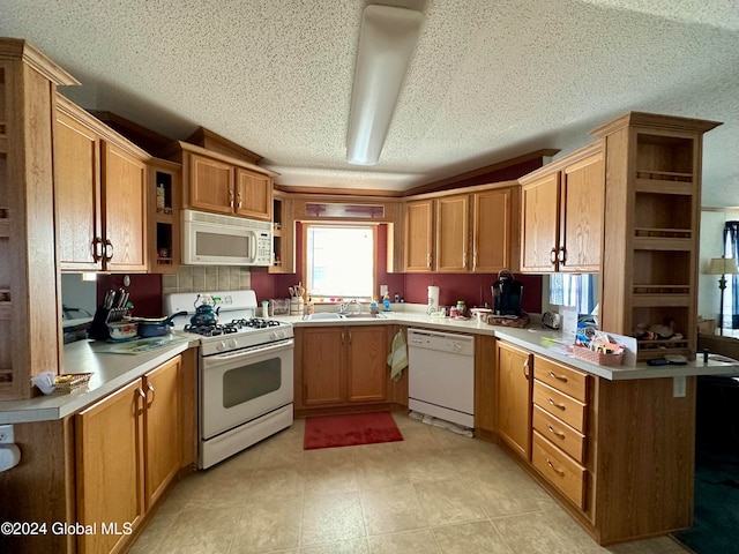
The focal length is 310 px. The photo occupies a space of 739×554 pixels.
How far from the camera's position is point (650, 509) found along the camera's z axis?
1628mm

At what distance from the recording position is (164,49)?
57.9 inches

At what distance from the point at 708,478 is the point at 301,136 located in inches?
145

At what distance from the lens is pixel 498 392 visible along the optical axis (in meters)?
2.50

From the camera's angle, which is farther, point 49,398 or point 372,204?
point 372,204

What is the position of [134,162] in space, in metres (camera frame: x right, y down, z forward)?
(-1.53, -0.75, 2.04)

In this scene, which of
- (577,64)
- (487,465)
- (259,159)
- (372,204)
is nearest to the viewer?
(577,64)

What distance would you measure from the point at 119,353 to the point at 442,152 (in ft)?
9.00

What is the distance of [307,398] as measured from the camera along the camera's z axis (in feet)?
9.63

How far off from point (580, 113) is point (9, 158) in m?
2.91

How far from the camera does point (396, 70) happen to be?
59.1 inches

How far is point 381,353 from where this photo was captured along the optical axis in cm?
308

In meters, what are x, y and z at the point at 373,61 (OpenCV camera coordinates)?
(0.02, -0.99, 1.43)

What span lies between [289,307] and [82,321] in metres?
1.71

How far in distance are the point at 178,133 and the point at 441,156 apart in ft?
7.17

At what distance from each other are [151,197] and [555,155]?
11.0 ft

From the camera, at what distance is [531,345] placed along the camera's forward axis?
2.07 metres

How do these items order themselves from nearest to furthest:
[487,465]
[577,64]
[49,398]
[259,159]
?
1. [49,398]
2. [577,64]
3. [487,465]
4. [259,159]

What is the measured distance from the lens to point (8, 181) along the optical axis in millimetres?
1114

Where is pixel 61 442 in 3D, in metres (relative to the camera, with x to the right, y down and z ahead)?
(-1.12, 0.60, 1.13)

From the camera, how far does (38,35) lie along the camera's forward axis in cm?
140

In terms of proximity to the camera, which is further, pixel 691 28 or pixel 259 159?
pixel 259 159
